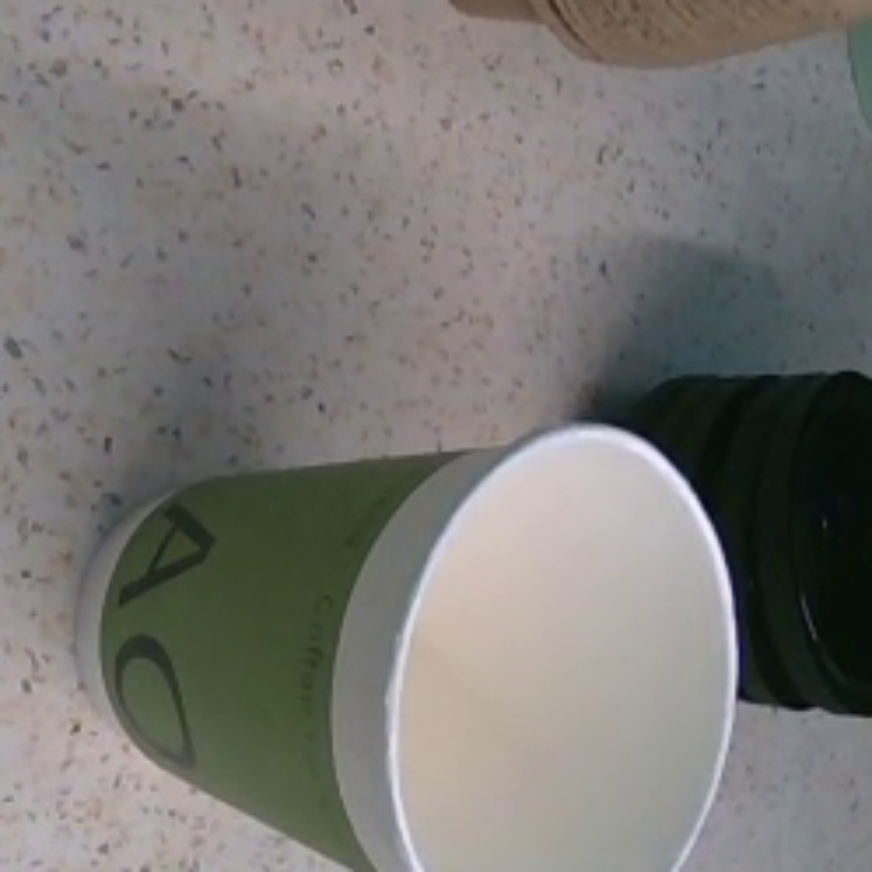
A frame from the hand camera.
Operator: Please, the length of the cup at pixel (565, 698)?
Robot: I make the cup at pixel (565, 698) about 0.115 metres.
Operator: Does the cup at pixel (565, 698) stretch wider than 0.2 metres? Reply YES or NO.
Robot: NO
